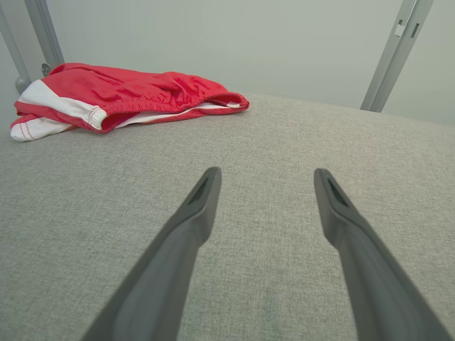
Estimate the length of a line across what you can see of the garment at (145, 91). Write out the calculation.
True size ≈ 26.6 cm
Edges: (14, 105), (219, 84)
Size in the image = sqrt((219 - 14)^2 + (105 - 84)^2) = 206 px
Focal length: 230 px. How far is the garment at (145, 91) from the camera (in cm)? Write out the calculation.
Depth = focal length * true size / size in the image = 230 * 26.6 / 206 = 29.7 cm
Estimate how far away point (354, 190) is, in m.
0.23
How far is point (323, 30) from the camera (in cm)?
60.7
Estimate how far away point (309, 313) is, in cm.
15.0
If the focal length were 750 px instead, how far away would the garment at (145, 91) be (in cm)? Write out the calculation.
Depth = focal length * true size / size in the image = 750 * 26.6 / 206 = 96.8 cm
